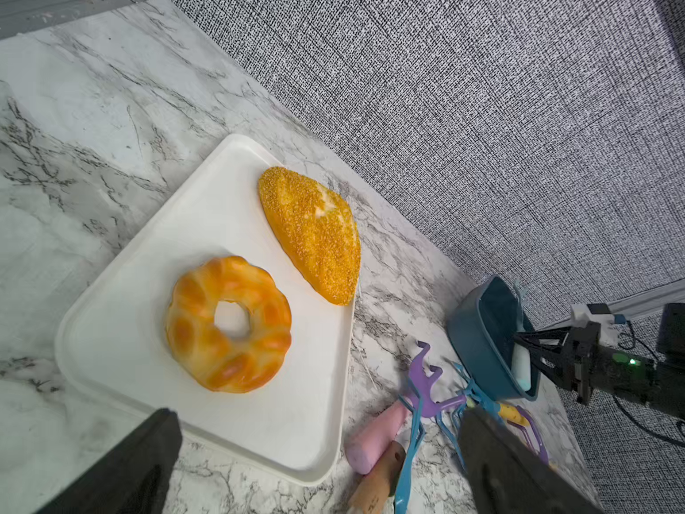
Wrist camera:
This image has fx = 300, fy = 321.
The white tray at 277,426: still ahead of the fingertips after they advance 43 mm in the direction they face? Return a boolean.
True
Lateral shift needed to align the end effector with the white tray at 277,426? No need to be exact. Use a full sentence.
For the fingers to line up with the white tray at 277,426, the hand should shift 30 mm left.
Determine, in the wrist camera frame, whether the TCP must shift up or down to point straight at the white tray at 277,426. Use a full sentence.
To line up on the white tray at 277,426, the camera view shows the gripper should go down.
